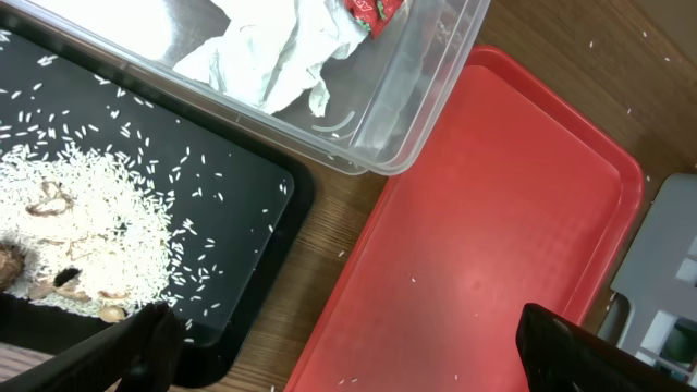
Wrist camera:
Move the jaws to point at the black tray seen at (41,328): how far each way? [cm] left: 21.9 and down: 12.2
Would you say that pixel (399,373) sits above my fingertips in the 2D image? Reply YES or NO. NO
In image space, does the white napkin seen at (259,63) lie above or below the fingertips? above
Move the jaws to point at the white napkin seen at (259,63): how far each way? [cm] left: 6.1 and up: 4.8
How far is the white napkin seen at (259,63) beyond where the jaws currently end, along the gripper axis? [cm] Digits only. 18.8
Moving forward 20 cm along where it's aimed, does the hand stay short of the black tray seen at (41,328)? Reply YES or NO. NO
